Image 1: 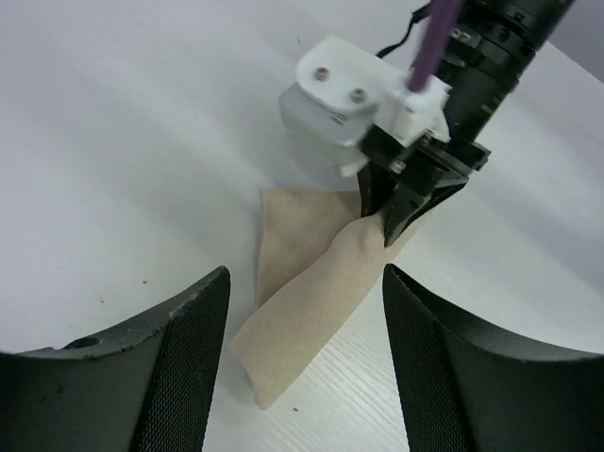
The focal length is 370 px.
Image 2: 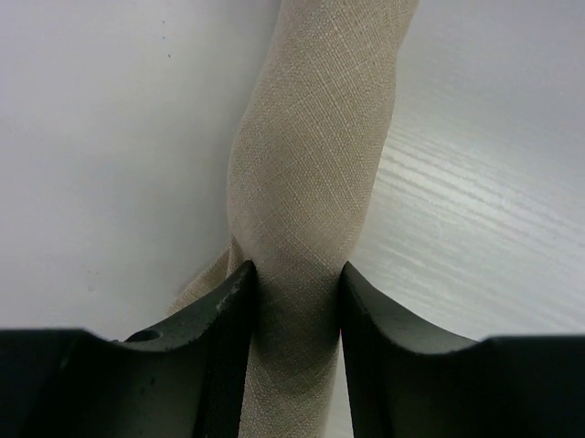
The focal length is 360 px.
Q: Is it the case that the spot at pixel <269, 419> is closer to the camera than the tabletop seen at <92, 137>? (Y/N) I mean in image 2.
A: Y
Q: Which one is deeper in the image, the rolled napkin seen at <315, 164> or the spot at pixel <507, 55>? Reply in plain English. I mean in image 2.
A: Depth comparison of the spot at pixel <507, 55> and the rolled napkin seen at <315, 164>: the farther is the spot at pixel <507, 55>.
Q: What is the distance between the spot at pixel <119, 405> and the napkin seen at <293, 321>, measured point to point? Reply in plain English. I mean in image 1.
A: The real-world distance between the spot at pixel <119, 405> and the napkin seen at <293, 321> is approximately 200 mm.
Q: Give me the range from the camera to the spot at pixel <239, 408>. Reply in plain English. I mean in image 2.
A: The z-distance from the camera to the spot at pixel <239, 408> is 107 mm.
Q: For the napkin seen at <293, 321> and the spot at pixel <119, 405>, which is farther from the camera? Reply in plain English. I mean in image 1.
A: Checking the napkin seen at <293, 321> against the spot at pixel <119, 405>, the farther from the camera turns out to be the napkin seen at <293, 321>.
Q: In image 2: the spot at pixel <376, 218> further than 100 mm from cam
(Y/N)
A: Y
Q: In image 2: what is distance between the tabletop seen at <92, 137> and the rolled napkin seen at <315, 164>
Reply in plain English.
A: The 3D distance between the tabletop seen at <92, 137> and the rolled napkin seen at <315, 164> comes to 101 mm.
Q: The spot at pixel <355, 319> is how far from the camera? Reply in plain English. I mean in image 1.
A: The depth of the spot at pixel <355, 319> is 289 mm.
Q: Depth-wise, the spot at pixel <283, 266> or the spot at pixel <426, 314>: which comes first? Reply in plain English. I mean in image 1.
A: Checking the spot at pixel <283, 266> against the spot at pixel <426, 314>, the one with less depth is the spot at pixel <426, 314>.
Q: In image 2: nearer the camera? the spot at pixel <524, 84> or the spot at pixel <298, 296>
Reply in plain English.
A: Measured from the camera, the closer of the spot at pixel <524, 84> and the spot at pixel <298, 296> is the spot at pixel <298, 296>.
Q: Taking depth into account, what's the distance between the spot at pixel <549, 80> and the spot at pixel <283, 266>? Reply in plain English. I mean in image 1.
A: The distance from the spot at pixel <549, 80> to the spot at pixel <283, 266> is 434 mm.
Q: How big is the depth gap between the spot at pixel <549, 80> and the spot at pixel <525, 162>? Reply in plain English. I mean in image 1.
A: From the camera, the spot at pixel <549, 80> is more distant than the spot at pixel <525, 162> by 67 mm.
